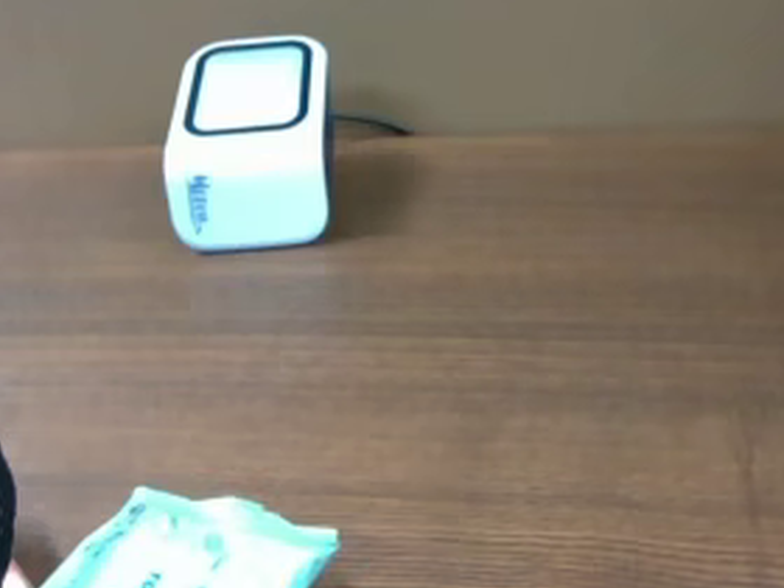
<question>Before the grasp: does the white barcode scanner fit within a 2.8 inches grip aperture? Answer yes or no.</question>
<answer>no</answer>
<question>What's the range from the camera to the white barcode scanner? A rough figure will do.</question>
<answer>20 inches</answer>
